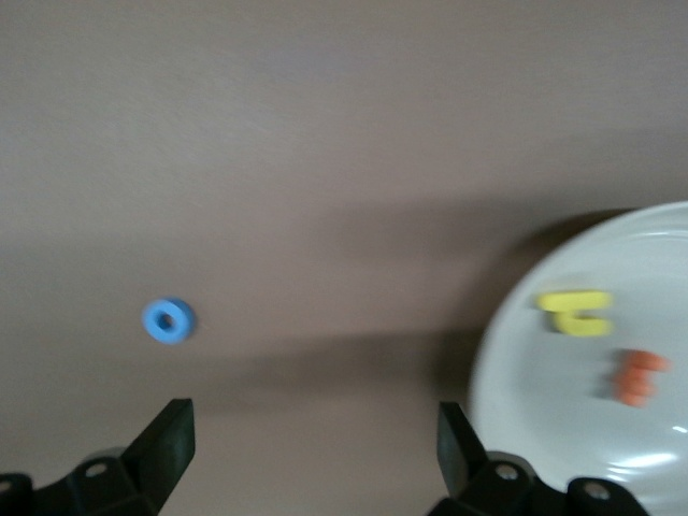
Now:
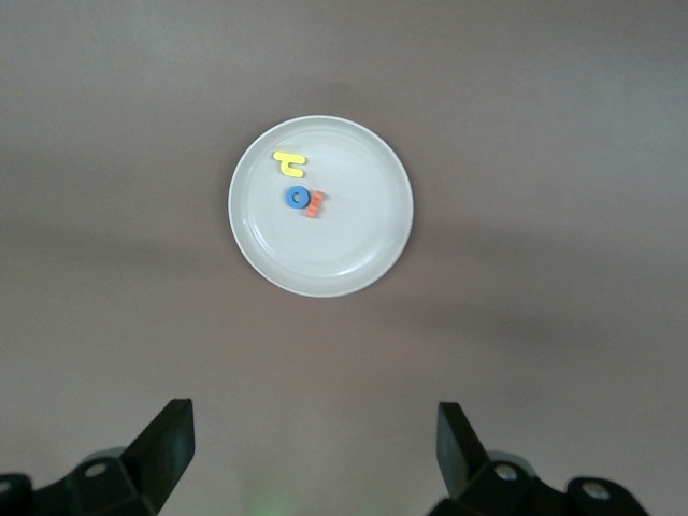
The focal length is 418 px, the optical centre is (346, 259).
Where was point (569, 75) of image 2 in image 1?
out of view
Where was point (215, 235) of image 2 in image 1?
[434, 466]
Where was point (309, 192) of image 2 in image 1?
[618, 357]
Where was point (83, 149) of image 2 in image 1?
[169, 367]
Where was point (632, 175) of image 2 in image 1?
out of view
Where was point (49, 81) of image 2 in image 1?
[94, 264]
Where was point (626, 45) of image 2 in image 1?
out of view
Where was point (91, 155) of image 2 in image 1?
[185, 373]
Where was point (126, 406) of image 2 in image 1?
out of view
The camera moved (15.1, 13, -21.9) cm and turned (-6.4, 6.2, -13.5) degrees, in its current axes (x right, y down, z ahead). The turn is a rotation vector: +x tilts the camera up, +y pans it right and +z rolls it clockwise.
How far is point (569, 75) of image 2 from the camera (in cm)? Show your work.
In image 1: out of view, so can't triangulate
Estimated depth ≈ 42.6 cm
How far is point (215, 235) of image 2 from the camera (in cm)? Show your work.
In image 1: (434, 466)
Lens distortion: small
Without the rotation = (434, 466) rotated by (6.4, -6.2, 13.5) degrees = (343, 418)
Parallax in y = 418 - 235 = 183 px
Pixels from centre = 418 - 259 = 159 px
Depth = (focal length × move down - pixels from centre × move ahead) / parallax = (418 × 13 - 159 × (-21.9)) / 183 = (5434 - (-3482.1)) / 183 = 8916.1 / 183 = 48.7 cm
